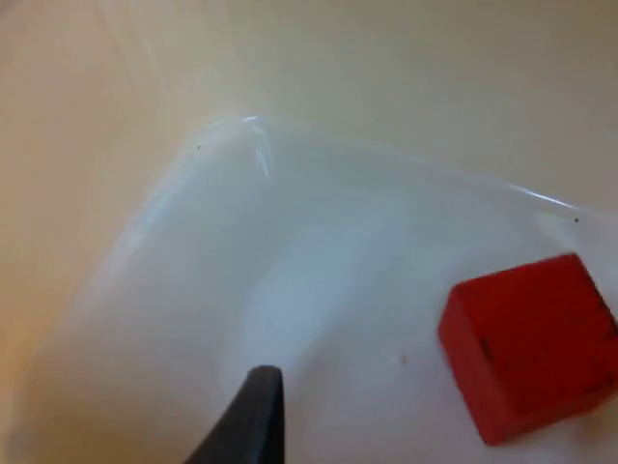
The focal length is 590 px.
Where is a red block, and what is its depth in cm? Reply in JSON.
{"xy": [528, 342], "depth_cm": 19.8}
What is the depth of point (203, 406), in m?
0.251
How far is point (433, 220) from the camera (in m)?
0.291
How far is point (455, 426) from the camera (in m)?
0.239
